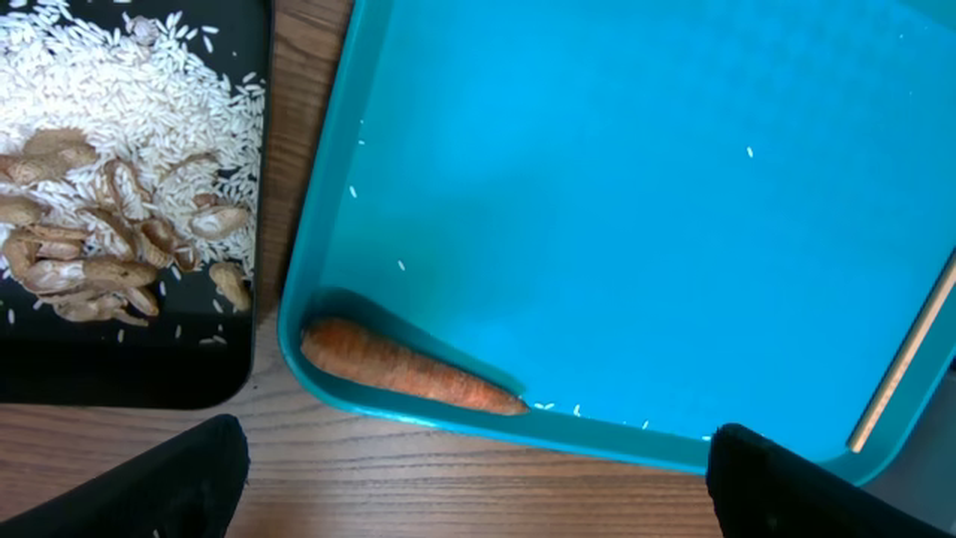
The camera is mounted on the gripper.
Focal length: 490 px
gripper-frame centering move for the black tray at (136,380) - left 15.3 centimetres, down 6.7 centimetres
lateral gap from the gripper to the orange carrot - left 3.3 centimetres
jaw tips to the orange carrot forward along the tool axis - 12.4 centimetres
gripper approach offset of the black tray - 10.0 centimetres
